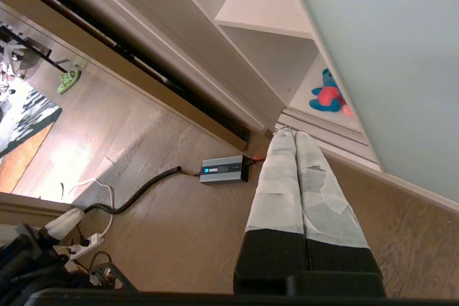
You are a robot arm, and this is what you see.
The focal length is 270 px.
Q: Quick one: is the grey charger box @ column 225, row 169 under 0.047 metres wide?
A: no
